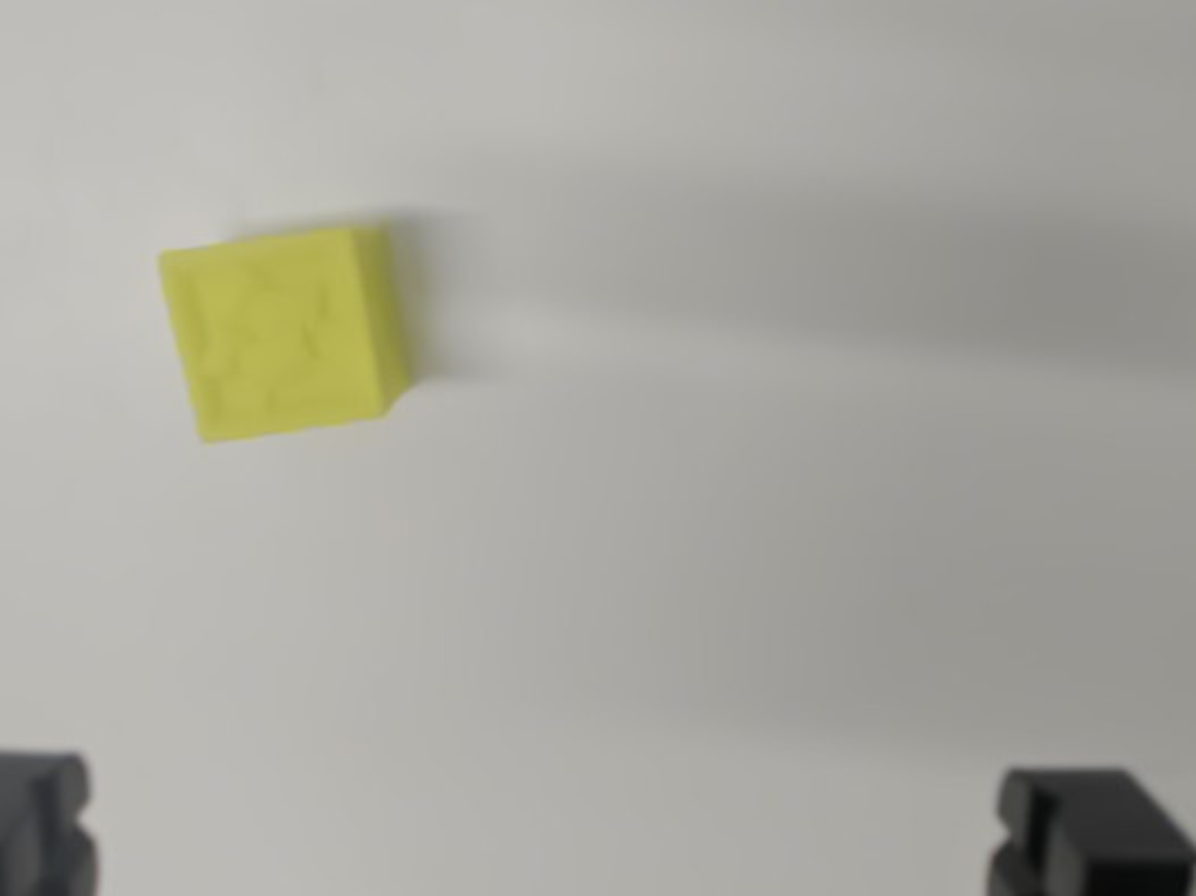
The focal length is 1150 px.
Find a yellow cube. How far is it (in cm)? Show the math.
Location: (287, 325)
Opposite edges: (179, 349), (395, 316)
Span in the image = √((395 − 179)² + (349 − 316)²) = 219 px
Real span ≈ 6.3 cm
Distance = focal length × real span / span in the image = 1150 × 6.3 / 219 = 33.1 cm
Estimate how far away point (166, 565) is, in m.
0.397
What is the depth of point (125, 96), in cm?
35.6
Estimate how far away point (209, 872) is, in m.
0.428
